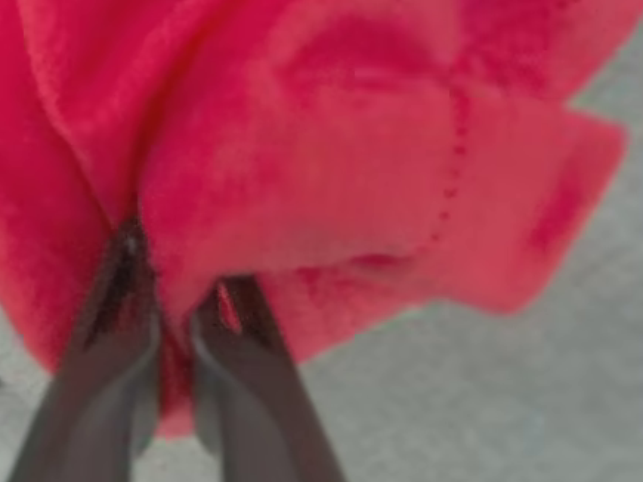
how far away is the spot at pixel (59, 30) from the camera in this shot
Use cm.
Somewhere near 11.7 centimeters.
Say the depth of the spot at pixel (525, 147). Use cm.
Looks like 13.8 centimeters.
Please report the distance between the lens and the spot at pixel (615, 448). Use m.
0.179 meters, roughly.
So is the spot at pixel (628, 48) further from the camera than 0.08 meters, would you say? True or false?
true
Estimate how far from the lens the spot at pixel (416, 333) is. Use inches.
Its depth is about 6.4 inches.
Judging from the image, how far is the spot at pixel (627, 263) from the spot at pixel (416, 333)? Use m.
Roughly 0.044 meters in a straight line.
